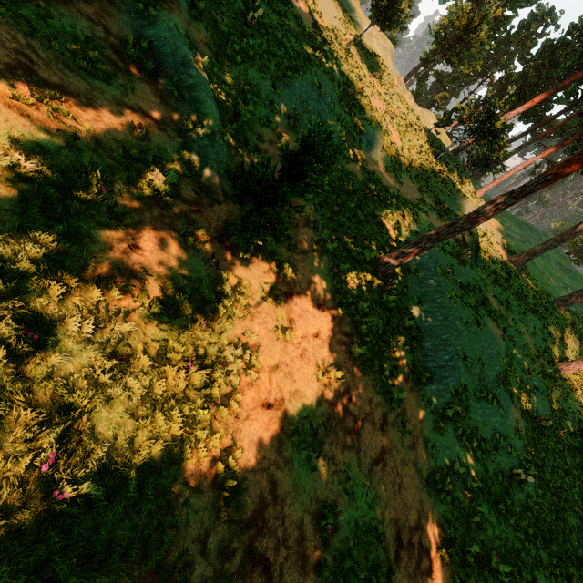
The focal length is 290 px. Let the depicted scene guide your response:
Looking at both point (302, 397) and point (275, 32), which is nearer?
point (302, 397)

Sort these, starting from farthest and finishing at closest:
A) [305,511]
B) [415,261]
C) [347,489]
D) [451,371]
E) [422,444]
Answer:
[415,261]
[451,371]
[422,444]
[347,489]
[305,511]

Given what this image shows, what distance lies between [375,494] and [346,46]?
22969mm

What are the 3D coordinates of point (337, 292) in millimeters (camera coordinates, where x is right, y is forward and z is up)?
(1631, 10336, -48)

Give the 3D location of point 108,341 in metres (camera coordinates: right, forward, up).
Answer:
(-2.84, 4.53, -0.77)

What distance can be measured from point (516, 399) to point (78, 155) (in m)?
19.0

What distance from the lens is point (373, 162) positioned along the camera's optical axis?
18.1 m

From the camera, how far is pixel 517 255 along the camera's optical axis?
27.0 metres

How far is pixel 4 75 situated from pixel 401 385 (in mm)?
12614

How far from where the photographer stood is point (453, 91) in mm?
67938

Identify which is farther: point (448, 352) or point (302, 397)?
point (448, 352)

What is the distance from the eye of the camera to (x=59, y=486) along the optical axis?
3387 millimetres

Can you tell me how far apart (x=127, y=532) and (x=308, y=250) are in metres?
8.23

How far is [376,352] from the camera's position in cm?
1055

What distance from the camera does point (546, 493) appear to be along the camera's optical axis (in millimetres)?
12828

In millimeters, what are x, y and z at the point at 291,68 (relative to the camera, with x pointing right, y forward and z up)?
(20, 12812, 9790)

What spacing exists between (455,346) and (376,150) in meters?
13.0

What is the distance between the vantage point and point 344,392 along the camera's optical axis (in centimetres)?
858

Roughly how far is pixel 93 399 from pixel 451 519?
36.5ft

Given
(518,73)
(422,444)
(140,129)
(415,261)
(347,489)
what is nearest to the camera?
(140,129)

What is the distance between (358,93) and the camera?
18.0 metres

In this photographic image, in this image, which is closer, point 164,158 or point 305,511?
point 305,511

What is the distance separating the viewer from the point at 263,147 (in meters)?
10.8
